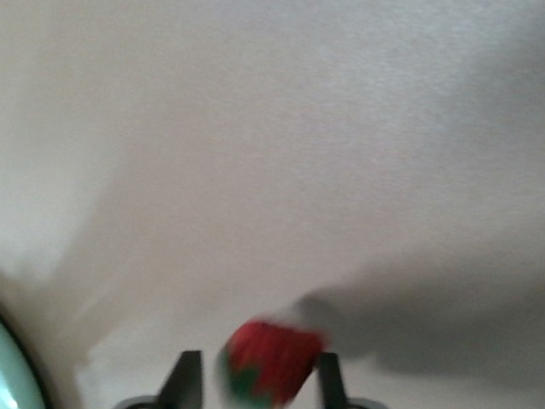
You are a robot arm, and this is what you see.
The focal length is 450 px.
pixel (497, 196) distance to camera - 12.8 centimeters
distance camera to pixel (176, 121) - 19.0 centimeters
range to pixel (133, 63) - 19.4 centimeters
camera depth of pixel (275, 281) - 18.6 centimeters
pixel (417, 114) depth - 13.4 centimeters
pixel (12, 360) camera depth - 33.3 centimeters
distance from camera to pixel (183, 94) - 18.4 centimeters
